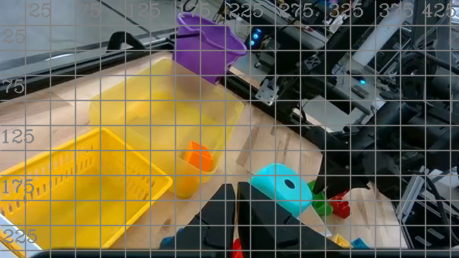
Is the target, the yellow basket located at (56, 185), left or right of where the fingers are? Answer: Left.
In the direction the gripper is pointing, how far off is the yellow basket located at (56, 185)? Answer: Approx. 165 millimeters.
